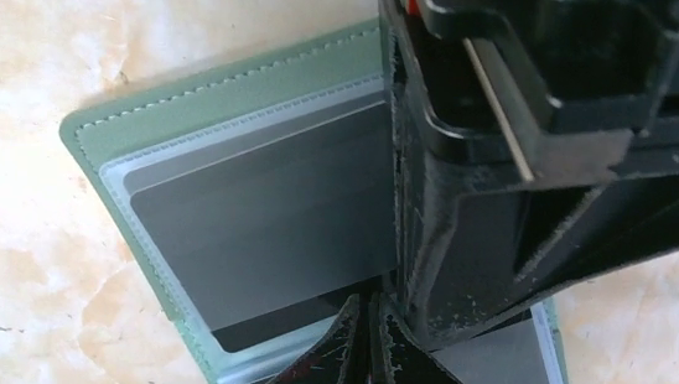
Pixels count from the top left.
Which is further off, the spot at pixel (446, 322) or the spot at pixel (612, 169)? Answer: The spot at pixel (446, 322) is deeper.
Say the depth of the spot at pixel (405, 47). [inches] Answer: About 3.0 inches.
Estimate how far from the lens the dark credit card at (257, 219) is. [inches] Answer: Roughly 5.3 inches.
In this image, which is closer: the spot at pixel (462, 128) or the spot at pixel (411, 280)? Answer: The spot at pixel (462, 128), by the look of it.
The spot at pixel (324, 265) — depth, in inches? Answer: Close to 5.6 inches.
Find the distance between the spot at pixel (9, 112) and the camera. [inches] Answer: Roughly 5.1 inches from the viewpoint.
